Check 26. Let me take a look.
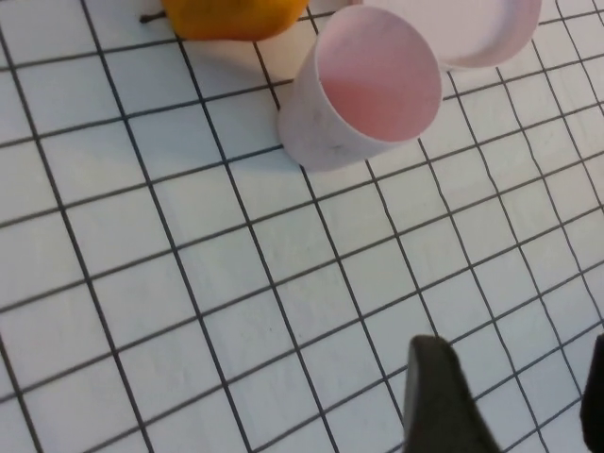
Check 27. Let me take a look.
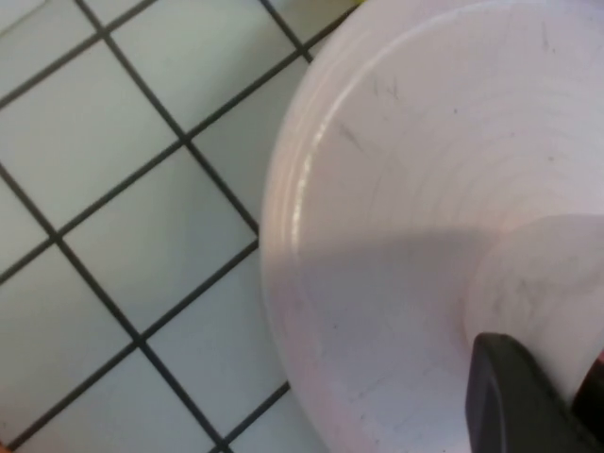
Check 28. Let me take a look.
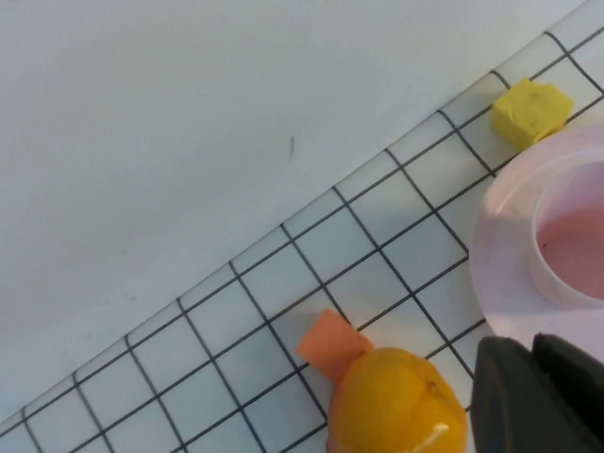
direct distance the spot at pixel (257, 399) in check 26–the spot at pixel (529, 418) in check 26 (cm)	20.3
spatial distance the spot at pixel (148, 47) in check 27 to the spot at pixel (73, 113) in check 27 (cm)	3.3
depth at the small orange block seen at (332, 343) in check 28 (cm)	39.4
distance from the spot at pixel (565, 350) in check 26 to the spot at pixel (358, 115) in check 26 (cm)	23.6
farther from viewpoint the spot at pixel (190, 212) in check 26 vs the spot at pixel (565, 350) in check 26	spot at pixel (565, 350) in check 26
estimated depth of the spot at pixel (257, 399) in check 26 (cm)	33.2
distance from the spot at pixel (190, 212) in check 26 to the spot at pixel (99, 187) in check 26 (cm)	5.1
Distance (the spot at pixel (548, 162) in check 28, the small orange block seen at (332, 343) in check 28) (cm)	19.6
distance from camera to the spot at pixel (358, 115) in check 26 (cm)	37.7
